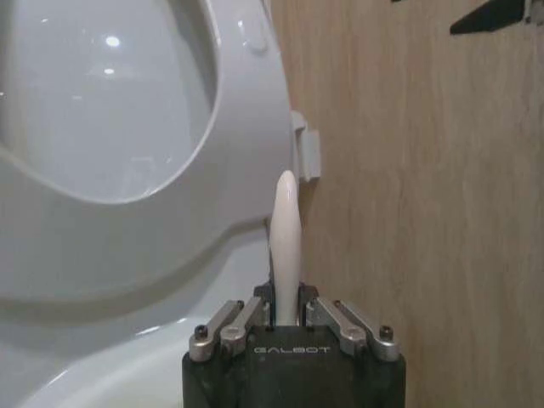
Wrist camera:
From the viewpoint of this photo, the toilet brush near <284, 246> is 0.18 m away.
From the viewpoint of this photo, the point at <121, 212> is 0.22 m away.
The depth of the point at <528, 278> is 0.40 m.
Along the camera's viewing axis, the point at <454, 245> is 0.48 m out.
